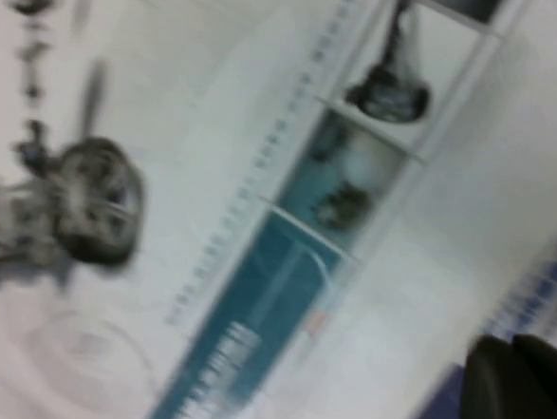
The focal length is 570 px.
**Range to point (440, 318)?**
15.0 cm.

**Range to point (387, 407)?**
15.6 cm.

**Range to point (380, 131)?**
15.2 cm.

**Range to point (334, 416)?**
16.0 cm.

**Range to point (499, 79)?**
14.4 cm.

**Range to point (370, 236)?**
15.4 cm.

